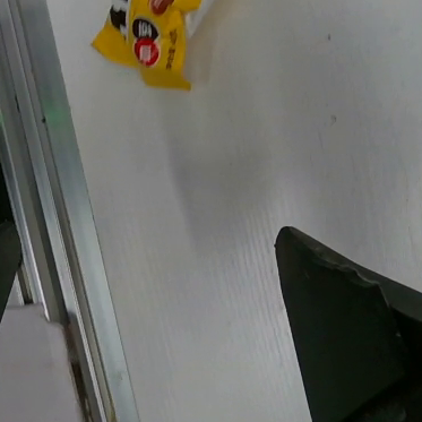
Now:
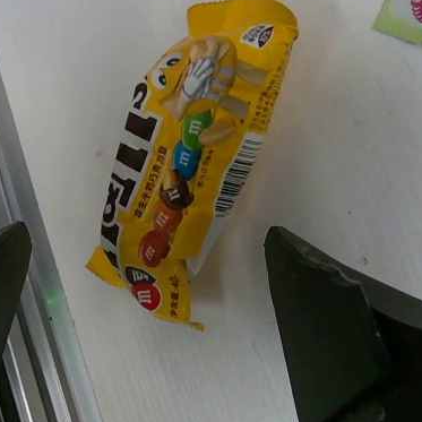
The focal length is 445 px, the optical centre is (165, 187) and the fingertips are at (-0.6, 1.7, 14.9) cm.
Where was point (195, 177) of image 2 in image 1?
out of view
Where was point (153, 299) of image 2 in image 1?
[152, 56]
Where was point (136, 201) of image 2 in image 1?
out of view
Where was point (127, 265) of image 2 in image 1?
[135, 17]
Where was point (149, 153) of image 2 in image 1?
out of view
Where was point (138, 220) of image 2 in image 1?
out of view
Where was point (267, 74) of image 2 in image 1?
out of view
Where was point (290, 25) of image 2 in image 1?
out of view
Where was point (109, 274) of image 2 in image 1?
[113, 50]
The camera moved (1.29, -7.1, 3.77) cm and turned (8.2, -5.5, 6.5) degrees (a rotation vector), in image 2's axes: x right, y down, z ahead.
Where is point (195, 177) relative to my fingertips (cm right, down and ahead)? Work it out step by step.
Match in image 1: out of view, so can't triangulate
Depth by eye ~ 13.9 cm
Right of the camera = (x - centre x) * depth / focal length = (195 - 165) * 13.9 / 445 = 0.9 cm
Down from the camera = (y - centre y) * depth / focal length = (177 - 187) * 13.9 / 445 = -0.3 cm
From the fingertips = (right, down, depth) - fingertips = (0.9, -0.3, 13.9) - (-0.6, 1.7, 14.9) = (1.5, -2.0, -1.0) cm
Is that point where the fingertips would close? no
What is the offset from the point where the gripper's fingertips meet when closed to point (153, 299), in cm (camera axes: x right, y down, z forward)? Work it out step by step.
Match in image 1: (152, 56)
Lens distortion: small
Without the rotation = (152, 56) rotated by (-8.2, 5.5, -6.5) degrees = (184, 123)
Shift in y = 123 - 299 = -176 px
Pixels from centre = 123 - 187 = -64 px
Depth = (focal length * move down - pixels from centre * move ahead) / shift = (445 * (-7.1) - (-64) * 3.77) / (-176) = (-3159.5 - (-241.28)) / (-176) = -2918.22 / (-176) = 16.6 cm
Right of the camera = (x - centre x) * depth / focal length = (153 - 165) * 16.6 / 445 = -0.4 cm
Down from the camera = (y - centre y) * depth / focal length = (299 - 187) * 16.6 / 445 = 4.2 cm
From the fingertips = (right, down, depth) - fingertips = (-0.4, 4.2, 16.6) - (-0.6, 1.7, 14.9) = (0.2, 2.5, 1.7) cm
Is that point where the fingertips would close? no
